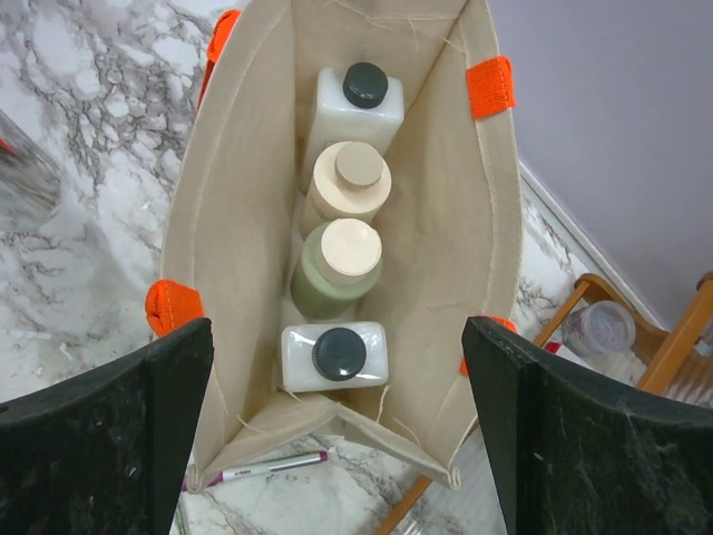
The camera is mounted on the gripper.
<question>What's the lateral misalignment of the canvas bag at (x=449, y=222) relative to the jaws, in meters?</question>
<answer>0.082 m to the right</answer>
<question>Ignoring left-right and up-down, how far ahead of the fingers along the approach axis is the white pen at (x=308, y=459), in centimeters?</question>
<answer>approximately 5.0 cm</answer>
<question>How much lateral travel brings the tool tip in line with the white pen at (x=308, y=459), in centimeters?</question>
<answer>4.2 cm to the left</answer>
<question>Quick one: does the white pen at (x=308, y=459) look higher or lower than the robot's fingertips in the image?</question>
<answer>lower</answer>
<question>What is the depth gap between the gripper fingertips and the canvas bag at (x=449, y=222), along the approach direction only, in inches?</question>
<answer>approximately 6.7 in</answer>
